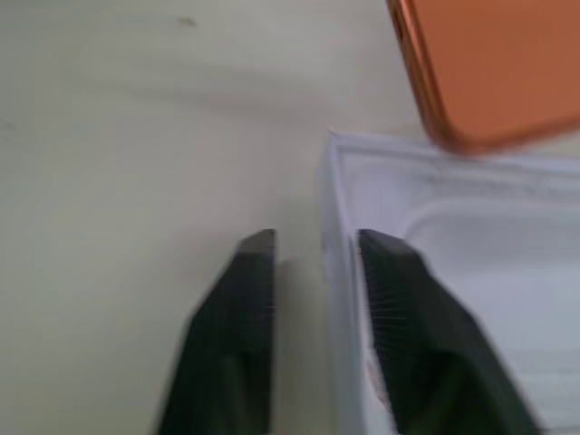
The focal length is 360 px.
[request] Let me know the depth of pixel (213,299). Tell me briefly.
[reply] 7.2 cm from the camera.
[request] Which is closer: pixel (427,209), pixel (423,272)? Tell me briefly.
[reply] Pixel (423,272), it seems.
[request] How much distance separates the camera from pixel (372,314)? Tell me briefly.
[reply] Pixel (372,314) sits about 8.2 cm away.
